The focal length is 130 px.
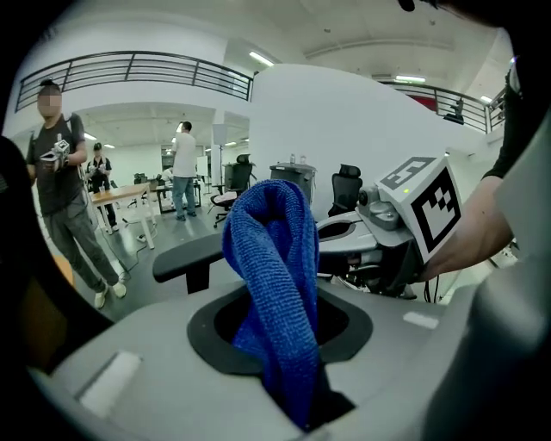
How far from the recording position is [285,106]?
7.136ft

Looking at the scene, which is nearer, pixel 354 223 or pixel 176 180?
pixel 354 223

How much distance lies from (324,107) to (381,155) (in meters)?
1.220

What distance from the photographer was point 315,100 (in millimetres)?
1757

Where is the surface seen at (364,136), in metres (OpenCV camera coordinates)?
(1.237, -1.137, 1.473)

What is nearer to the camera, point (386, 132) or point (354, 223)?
point (354, 223)

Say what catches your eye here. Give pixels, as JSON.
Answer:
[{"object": "blue cloth", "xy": [275, 258]}]

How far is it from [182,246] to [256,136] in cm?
337.7

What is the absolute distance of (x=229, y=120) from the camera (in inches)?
124.10

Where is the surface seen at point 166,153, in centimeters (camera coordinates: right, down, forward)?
(-594.5, -333.8, 526.4)

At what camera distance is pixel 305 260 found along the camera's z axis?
0.066 metres

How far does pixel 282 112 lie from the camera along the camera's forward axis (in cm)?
225.2

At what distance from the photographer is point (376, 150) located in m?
1.424

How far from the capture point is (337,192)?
1658 mm

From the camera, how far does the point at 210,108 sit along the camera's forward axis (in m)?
2.296

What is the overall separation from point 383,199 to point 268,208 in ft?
0.403

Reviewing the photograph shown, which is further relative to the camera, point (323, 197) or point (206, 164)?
point (206, 164)
